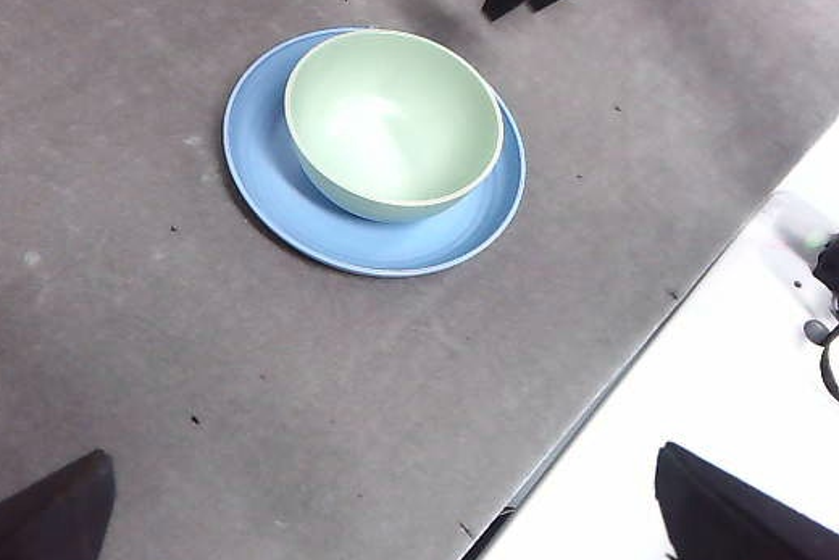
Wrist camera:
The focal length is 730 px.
**Question:** How far forward is the plate located at (263, 146), measured from the fingertips along where the gripper points? (in cm) No need to be exact. Tell me briefly.
**Answer:** Approx. 37 centimetres.

**Question:** How far forward is the bowl located at (392, 121), measured from the fingertips along where the gripper points? (in cm) No need to be exact. Tell me briefly.
**Answer:** Approx. 40 centimetres.

**Question:** On which side, left or right, of the fingers is the plate located at (263, 146)? Answer in a sentence.
**Answer:** Pretty sure it's left.

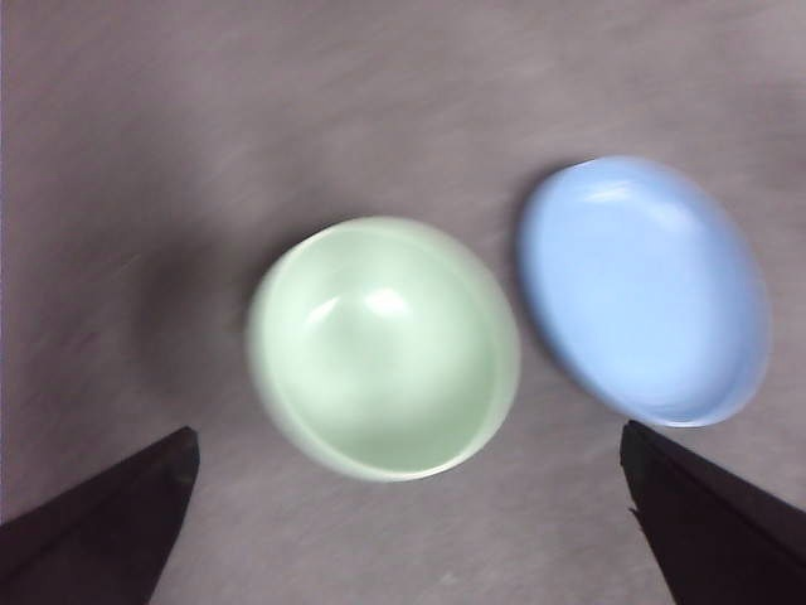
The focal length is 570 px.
**Question:** How far forward is the bowl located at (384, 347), measured from the fingertips along where the gripper points? (in cm) No need to be exact. Tell me briefly.
**Answer:** Approx. 21 centimetres.

**Question:** How far forward is the plate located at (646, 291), measured from the fingertips along where the gripper points? (in cm) No need to be exact. Tell me briefly.
**Answer:** Approx. 29 centimetres.

**Question:** On which side, left or right, of the fingers is the plate? Answer in a sentence.
**Answer:** Pretty sure it's right.

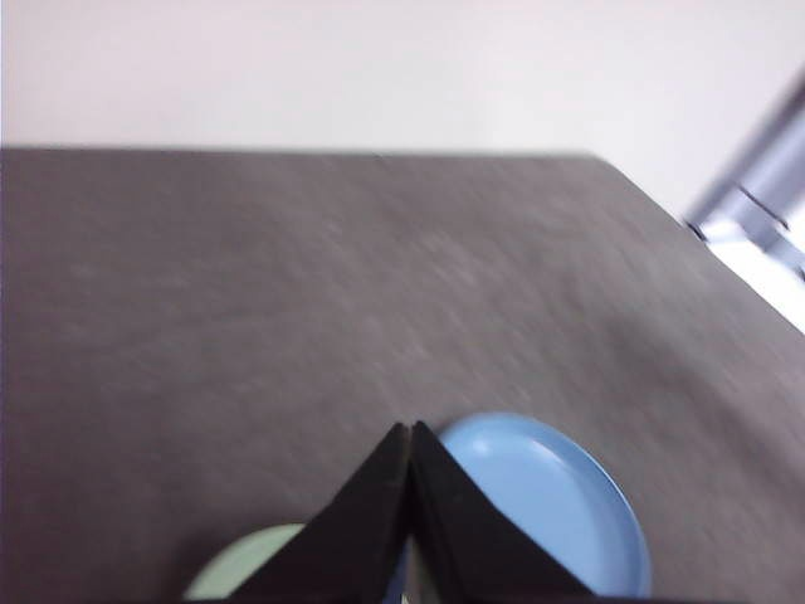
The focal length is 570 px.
**Question:** How far forward is the blue plate located at (541, 503), measured from the fingertips along where the gripper points? (in cm) No need to be exact. Tell me briefly.
**Answer:** Approx. 29 centimetres.

**Question:** On which side, left or right, of the fingers is the blue plate located at (541, 503)? Answer in a sentence.
**Answer:** Pretty sure it's right.

